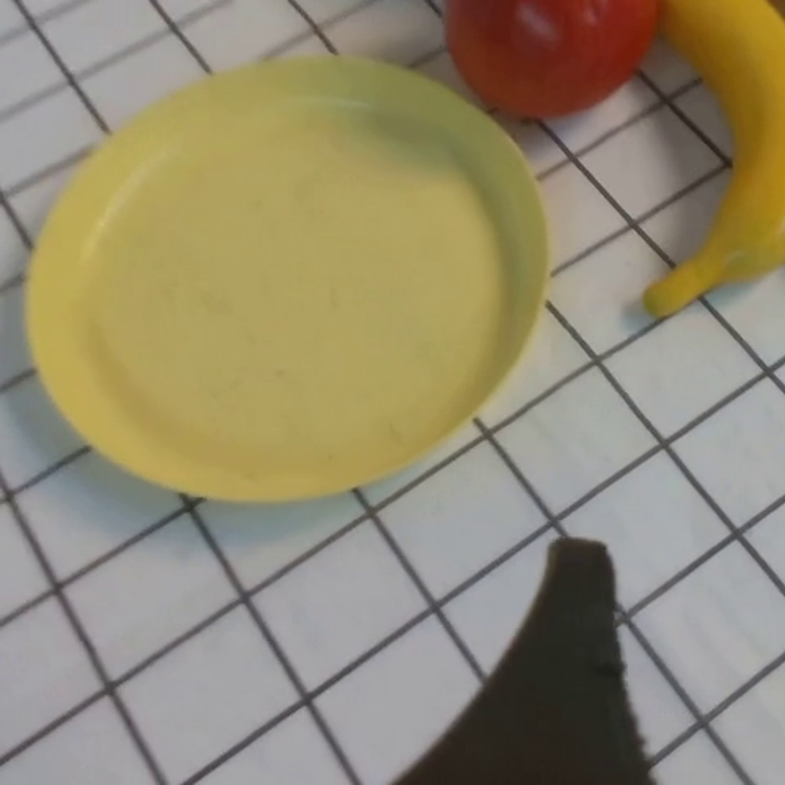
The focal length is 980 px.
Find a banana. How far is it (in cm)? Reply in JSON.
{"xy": [740, 44], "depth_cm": 36.7}
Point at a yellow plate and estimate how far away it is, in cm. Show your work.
Position in the image: (288, 278)
Opposite edges: (37, 359), (539, 201)
Apparent size = √((539 - 37)² + (359 - 201)²) = 526 px
Real size ≈ 18.2 cm
Distance = focal length · real size / apparent size = 980 · 18.2 / 526 = 33.9 cm
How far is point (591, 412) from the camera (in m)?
0.344
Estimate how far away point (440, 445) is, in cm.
32.5
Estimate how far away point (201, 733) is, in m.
0.306
